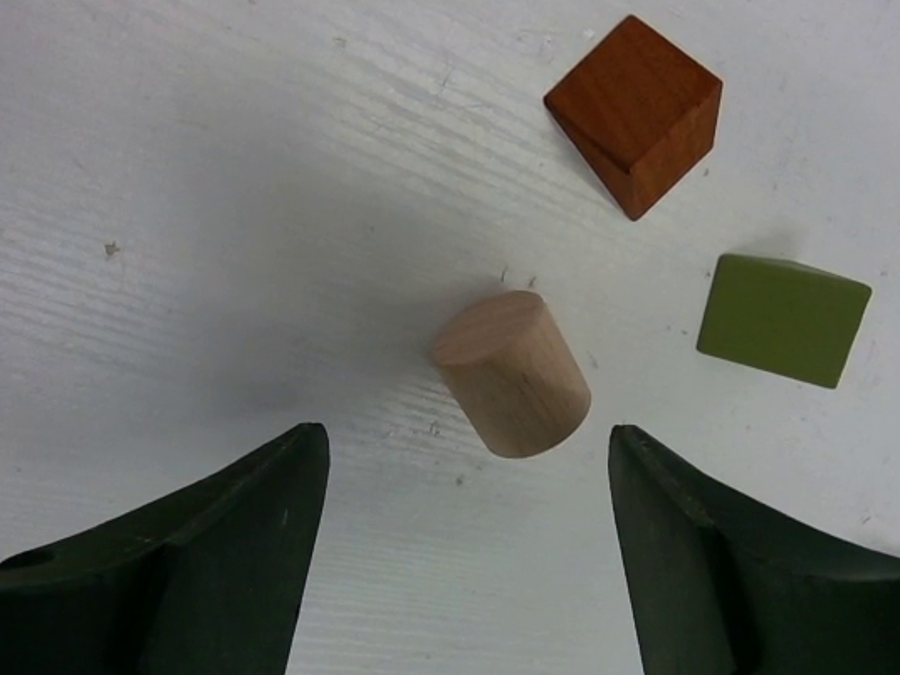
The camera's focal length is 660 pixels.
If the green block at (783, 318) were exchanged with the tan cylinder at (504, 360), would the green block at (783, 318) have to travel leftward in the camera's view? Yes.
If a tool must reach the tan cylinder at (504, 360) from the side not facing the green block at (783, 318), is that right or left, from the camera's view? Left.
